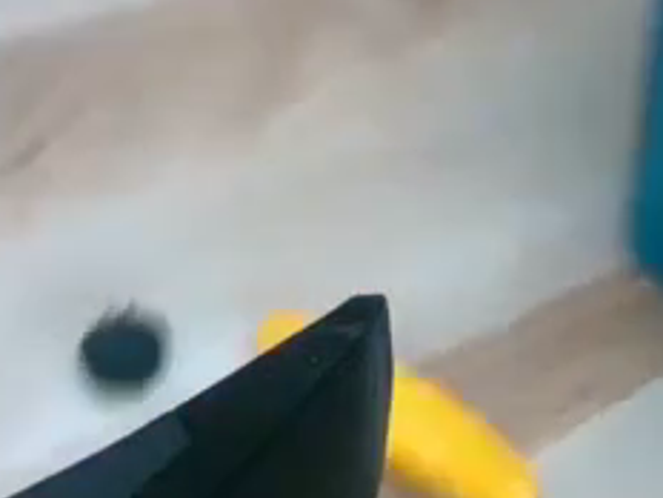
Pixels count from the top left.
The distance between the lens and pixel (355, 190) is 21.3 cm.
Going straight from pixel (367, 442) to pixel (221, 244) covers 11.4 cm.
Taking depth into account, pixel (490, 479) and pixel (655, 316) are 6.4 cm apart.
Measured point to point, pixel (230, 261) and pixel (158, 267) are 1.4 cm apart.
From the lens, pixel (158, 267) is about 20.1 cm away.
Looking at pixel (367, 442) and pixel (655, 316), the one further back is pixel (655, 316).
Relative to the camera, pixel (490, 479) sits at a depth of 17.9 cm.
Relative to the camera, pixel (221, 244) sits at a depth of 20.4 cm.
